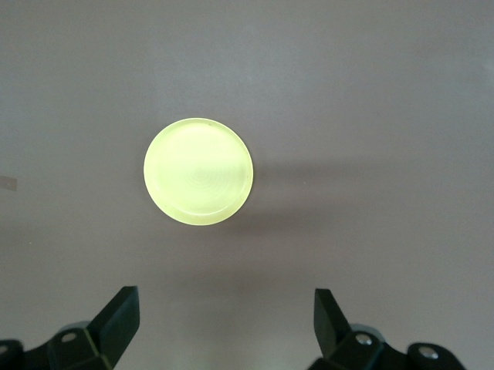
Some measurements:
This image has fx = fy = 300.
Looking at the picture, what's the actual width of the yellow plate at (197, 162)? Answer: 18.9 centimeters
